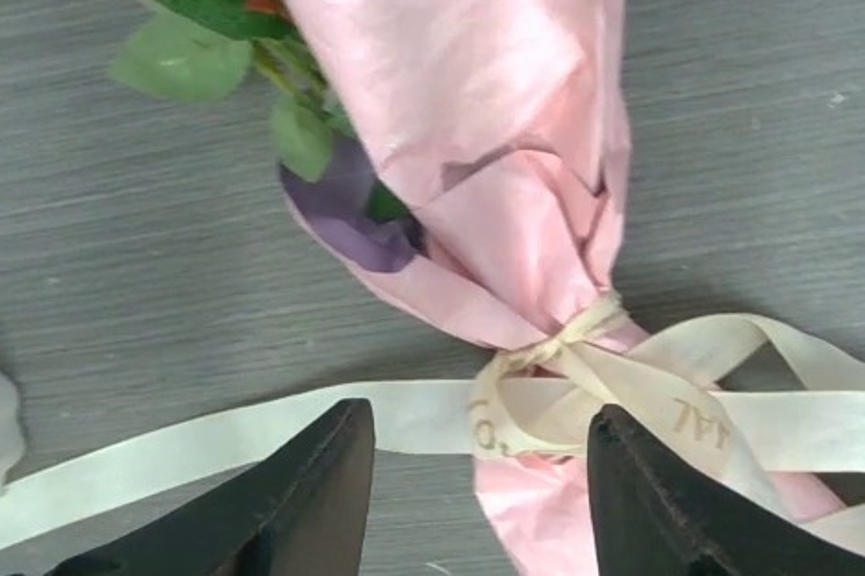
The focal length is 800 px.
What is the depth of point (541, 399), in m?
0.242
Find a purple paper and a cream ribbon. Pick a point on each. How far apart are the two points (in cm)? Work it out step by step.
Purple paper: pixel (328, 199), depth ≈ 23.7 cm
Cream ribbon: pixel (836, 426), depth ≈ 23.4 cm
Difference in the image plane ≈ 16.3 cm
Depth difference = 23.7 - 23.4 = 0.3 cm
Total distance = √(difference in the image plane² + depth difference²) = √(16.3² + 0.3²) = 16.3 cm
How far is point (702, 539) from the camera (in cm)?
8.3
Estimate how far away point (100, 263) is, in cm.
29.7
